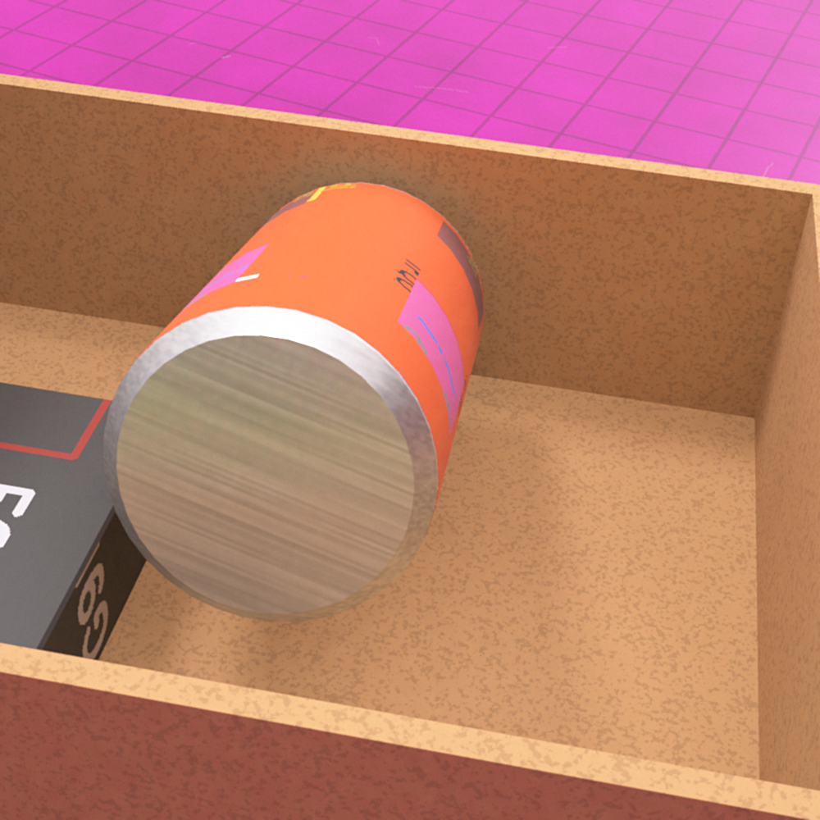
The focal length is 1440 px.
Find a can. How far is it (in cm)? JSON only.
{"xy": [302, 408], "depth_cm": 26.8}
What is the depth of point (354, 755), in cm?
22.1
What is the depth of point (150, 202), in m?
0.399
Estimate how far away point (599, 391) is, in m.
0.410
